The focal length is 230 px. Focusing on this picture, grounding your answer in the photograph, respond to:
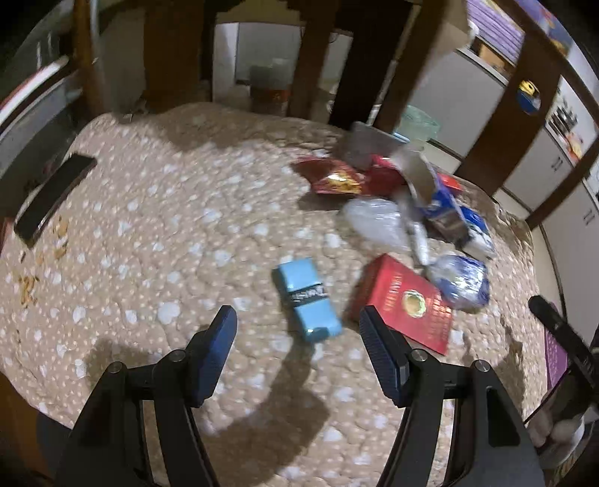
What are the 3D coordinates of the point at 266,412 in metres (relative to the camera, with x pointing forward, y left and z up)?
(0.124, 0.021, -0.108)

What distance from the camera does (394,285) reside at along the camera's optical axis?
16.1cm

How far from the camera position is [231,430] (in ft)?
0.367

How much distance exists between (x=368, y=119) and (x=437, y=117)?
53.93 inches

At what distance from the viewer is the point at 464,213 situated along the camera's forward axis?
250mm

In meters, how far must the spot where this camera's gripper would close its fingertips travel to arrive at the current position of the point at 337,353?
0.055

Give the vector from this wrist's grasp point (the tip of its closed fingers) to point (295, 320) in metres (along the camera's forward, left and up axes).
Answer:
(0.032, 0.002, -0.017)

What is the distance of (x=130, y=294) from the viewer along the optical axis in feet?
0.486

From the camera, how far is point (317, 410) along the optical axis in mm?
128

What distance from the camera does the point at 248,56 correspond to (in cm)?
104.5

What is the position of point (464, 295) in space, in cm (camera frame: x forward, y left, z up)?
(16.3, -14.7, -4.1)

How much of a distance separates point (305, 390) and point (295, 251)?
11.1 centimetres

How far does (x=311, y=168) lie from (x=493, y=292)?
277mm

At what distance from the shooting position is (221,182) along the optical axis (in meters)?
0.228

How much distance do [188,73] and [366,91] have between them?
23.2cm

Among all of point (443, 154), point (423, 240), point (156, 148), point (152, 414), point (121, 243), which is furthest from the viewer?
point (443, 154)

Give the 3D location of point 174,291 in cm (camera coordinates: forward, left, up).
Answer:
(15.8, 9.6, -3.3)

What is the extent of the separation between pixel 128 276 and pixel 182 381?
5.62 inches

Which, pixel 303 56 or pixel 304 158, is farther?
pixel 304 158

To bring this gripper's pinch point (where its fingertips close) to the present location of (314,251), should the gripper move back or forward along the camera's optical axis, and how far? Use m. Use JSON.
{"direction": "forward", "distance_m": 0.065}

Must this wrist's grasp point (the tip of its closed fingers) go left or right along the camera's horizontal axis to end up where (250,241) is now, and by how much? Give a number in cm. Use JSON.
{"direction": "left", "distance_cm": 4.0}

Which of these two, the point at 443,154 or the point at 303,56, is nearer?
the point at 303,56

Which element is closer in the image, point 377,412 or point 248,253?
point 377,412

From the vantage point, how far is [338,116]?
28.1cm

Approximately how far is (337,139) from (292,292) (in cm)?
20.0

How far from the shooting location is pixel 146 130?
258mm

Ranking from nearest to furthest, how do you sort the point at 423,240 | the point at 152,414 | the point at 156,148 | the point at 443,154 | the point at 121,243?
the point at 152,414
the point at 121,243
the point at 423,240
the point at 156,148
the point at 443,154
